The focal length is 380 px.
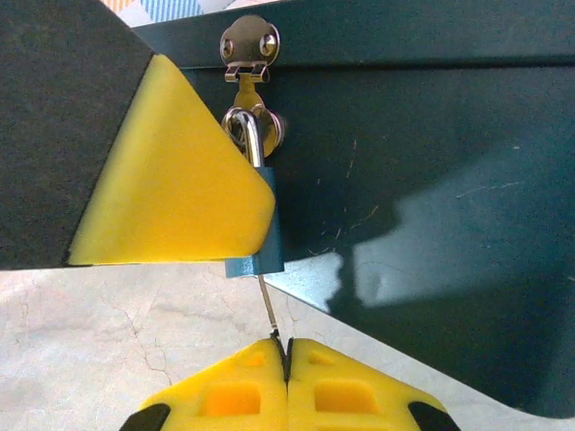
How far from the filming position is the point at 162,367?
8.35 inches

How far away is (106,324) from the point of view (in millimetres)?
254

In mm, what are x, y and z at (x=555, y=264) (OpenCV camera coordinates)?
(47, 9, 67)

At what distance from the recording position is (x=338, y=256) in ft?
0.315

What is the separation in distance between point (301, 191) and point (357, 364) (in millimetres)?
45

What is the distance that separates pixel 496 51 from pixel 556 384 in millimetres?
61

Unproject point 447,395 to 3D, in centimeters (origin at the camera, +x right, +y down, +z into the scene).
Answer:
(6.2, 7.0, 14.7)

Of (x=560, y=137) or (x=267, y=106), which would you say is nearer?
(x=560, y=137)

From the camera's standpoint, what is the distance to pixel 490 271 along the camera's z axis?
7.1cm

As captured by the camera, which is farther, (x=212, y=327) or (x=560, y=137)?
(x=212, y=327)

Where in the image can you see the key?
(265, 292)

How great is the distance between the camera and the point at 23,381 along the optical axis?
9.94 inches

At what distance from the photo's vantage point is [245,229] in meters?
0.079

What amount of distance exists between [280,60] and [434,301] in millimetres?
67

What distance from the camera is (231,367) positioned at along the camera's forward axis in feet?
0.249

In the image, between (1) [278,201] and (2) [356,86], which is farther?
(1) [278,201]

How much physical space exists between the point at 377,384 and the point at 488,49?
61 mm

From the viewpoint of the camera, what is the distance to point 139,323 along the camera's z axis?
0.794 ft
